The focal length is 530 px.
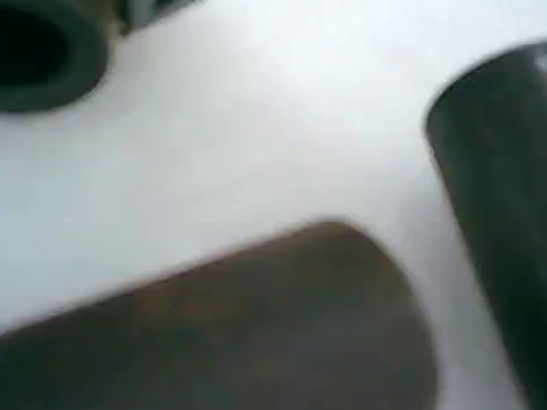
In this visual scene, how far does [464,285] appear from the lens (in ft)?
0.482

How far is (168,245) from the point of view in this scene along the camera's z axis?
13.9 centimetres

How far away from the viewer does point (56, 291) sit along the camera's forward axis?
148 mm

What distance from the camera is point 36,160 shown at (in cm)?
12.8

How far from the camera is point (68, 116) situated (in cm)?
12.2

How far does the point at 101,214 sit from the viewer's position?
13.5 cm

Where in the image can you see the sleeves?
(181, 361)

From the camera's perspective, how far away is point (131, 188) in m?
0.130

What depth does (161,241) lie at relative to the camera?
0.453 ft
